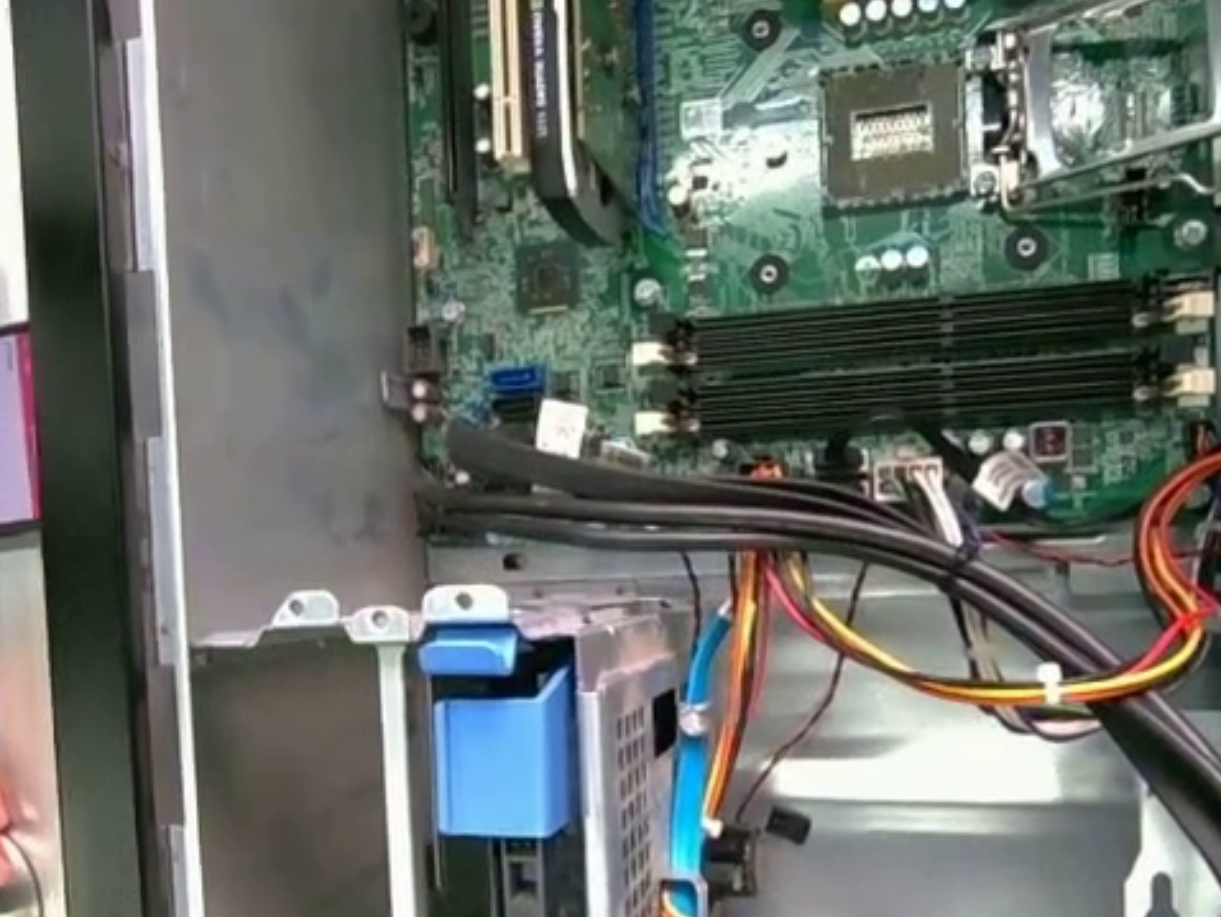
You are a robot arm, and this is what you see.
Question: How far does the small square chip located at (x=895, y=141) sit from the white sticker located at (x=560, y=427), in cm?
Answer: 14.0 centimeters

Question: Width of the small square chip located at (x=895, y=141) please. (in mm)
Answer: 40 millimeters

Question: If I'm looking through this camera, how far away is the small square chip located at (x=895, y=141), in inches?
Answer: 11.8 inches

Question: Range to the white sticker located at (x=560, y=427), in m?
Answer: 0.261 meters

